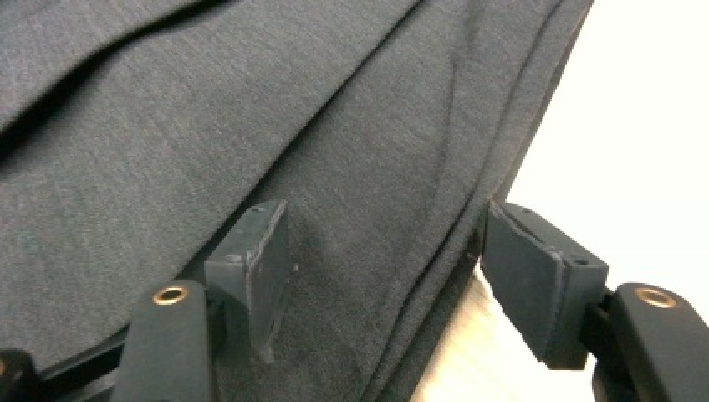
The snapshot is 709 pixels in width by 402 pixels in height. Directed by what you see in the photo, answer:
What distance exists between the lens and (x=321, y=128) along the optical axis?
0.120 metres

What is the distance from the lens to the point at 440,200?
105 millimetres

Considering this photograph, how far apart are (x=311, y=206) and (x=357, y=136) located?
28 mm

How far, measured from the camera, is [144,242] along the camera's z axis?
101 millimetres

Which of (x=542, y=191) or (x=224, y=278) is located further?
(x=542, y=191)

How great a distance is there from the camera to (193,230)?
100 millimetres

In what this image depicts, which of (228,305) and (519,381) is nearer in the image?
(228,305)

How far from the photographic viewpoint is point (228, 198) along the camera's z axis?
0.104 metres

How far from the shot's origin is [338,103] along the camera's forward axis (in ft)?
0.410

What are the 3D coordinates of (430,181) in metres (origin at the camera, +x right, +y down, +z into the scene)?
(0.023, -0.006, 0.107)

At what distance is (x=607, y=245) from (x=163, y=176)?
0.153 meters

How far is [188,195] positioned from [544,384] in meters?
0.123

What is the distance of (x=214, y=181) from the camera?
10.8cm

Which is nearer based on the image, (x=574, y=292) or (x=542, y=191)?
(x=574, y=292)

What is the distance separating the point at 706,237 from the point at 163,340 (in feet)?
0.556

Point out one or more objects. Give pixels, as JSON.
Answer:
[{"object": "table", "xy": [644, 126]}, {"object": "skirt", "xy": [253, 109]}]

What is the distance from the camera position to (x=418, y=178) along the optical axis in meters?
0.107

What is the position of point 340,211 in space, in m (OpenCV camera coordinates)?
(-0.004, 0.003, 0.105)
